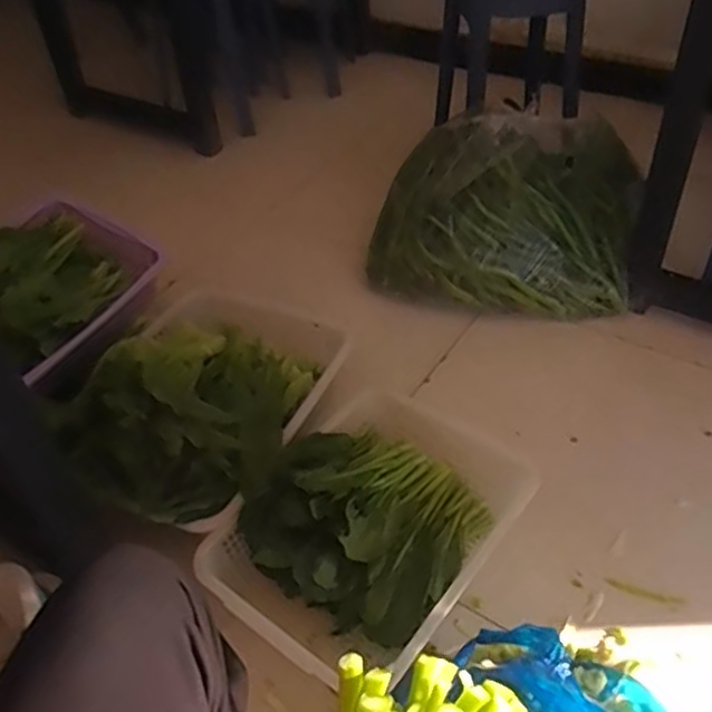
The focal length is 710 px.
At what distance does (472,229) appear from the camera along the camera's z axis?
1194mm

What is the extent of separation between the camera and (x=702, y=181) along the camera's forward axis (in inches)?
48.17

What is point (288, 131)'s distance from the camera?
5.863ft

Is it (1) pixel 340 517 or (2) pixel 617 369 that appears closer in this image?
(1) pixel 340 517

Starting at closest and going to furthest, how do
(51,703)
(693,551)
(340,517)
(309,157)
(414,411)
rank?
(51,703), (340,517), (693,551), (414,411), (309,157)

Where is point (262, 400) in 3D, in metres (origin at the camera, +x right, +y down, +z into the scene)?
(-0.135, 0.064, 1.030)

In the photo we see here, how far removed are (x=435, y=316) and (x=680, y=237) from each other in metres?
0.461

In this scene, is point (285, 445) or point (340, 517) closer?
point (340, 517)

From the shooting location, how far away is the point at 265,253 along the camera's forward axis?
4.833 feet

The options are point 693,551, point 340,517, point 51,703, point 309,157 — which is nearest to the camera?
point 51,703

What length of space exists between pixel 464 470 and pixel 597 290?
0.424 meters

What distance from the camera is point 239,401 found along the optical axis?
100.8cm

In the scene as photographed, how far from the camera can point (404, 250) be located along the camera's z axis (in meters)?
1.286

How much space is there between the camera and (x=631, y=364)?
1.186 m

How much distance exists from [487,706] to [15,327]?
0.950 metres

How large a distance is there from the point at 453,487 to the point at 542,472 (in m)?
0.156

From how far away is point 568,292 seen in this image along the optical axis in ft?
4.029

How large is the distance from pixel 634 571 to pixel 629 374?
356 millimetres

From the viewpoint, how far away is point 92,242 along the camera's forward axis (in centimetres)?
112.0

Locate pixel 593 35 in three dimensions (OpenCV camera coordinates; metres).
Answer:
(0.596, -0.807, 1.788)

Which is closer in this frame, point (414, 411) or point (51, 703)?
point (51, 703)

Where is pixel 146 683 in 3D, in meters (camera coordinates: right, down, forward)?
(-0.130, 0.203, 0.442)

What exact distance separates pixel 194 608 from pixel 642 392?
0.879 metres
